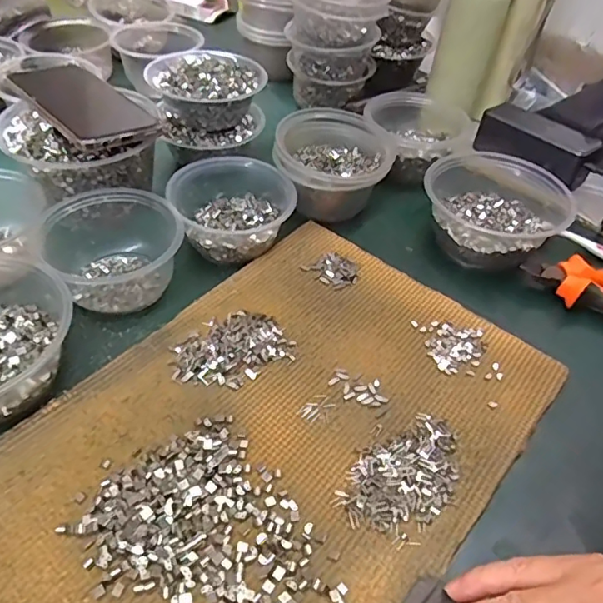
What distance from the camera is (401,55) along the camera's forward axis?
691 mm

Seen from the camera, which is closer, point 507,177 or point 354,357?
point 354,357

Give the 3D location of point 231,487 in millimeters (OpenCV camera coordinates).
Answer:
(-44, 116, 329)

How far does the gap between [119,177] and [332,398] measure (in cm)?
27.3

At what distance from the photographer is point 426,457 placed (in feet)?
1.143

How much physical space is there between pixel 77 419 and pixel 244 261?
0.194 metres

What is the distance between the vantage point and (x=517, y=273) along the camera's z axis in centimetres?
49.5

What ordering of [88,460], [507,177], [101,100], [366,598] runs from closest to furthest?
1. [366,598]
2. [88,460]
3. [101,100]
4. [507,177]

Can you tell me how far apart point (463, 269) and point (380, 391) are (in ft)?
0.601

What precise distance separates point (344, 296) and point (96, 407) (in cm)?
21.6

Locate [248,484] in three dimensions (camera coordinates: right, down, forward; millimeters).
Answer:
(-33, 115, 332)

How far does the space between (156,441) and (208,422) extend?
0.119 ft

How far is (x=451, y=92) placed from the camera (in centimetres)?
62.9

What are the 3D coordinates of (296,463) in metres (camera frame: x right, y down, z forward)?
(-0.004, 0.107, 0.347)

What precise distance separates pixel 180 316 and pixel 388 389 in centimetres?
17.7

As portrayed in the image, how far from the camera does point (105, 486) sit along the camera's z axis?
0.326 meters

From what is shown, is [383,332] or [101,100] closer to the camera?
[383,332]

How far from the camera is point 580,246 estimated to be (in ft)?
1.726

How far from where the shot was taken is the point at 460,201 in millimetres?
545

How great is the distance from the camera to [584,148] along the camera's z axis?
0.565m

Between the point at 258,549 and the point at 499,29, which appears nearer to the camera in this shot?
the point at 258,549

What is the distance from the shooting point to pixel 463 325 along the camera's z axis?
439 millimetres

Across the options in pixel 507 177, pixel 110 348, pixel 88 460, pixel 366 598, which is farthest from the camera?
pixel 507 177
